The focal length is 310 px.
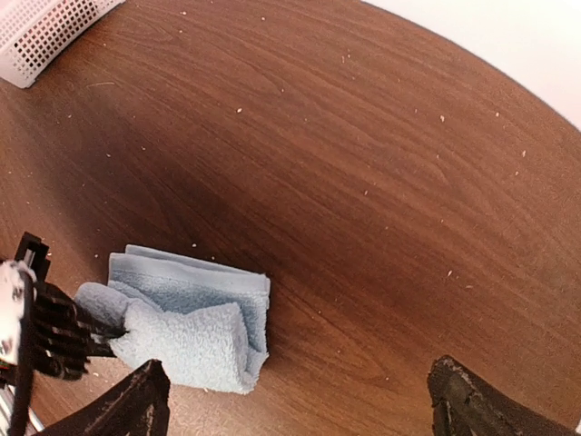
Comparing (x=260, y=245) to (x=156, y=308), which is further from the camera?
(x=260, y=245)

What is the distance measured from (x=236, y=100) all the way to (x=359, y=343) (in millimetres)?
274

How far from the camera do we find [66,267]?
10.14 inches

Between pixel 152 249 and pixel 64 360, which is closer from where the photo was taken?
pixel 64 360

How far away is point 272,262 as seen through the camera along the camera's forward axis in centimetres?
25.7

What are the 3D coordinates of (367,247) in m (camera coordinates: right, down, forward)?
(0.062, 0.027, 0.260)

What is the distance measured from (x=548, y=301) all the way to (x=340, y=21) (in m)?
0.434

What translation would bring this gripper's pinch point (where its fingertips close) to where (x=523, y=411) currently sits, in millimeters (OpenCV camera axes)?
(54, -7, -42)

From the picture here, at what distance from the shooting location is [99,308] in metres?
0.195

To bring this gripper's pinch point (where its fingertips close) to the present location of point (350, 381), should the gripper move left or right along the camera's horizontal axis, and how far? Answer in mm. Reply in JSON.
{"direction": "right", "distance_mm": 43}

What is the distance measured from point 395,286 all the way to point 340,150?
0.138 meters

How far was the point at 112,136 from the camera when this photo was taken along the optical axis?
312 millimetres

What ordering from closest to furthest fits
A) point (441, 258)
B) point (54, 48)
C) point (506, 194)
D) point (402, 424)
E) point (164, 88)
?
point (402, 424) < point (441, 258) < point (506, 194) < point (164, 88) < point (54, 48)

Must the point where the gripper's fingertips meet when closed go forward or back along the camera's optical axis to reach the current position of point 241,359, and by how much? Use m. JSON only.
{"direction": "forward", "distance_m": 0.092}

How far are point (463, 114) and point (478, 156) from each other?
57 mm

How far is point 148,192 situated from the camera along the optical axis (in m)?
0.284

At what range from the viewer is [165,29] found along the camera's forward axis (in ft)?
1.252

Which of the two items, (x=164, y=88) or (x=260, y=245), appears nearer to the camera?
(x=260, y=245)

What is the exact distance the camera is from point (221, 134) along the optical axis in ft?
0.998

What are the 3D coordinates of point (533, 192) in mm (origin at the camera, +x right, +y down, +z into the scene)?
(269, -27, 275)

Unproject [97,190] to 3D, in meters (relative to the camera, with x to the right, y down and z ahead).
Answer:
(-0.215, -0.028, 0.288)

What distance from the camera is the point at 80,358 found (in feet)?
0.322

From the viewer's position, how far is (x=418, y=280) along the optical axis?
9.77 inches

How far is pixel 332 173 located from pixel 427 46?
0.828ft

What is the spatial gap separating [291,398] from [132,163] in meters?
0.277

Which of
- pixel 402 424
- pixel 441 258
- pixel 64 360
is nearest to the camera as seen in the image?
pixel 64 360

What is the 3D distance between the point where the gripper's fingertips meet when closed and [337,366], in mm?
152
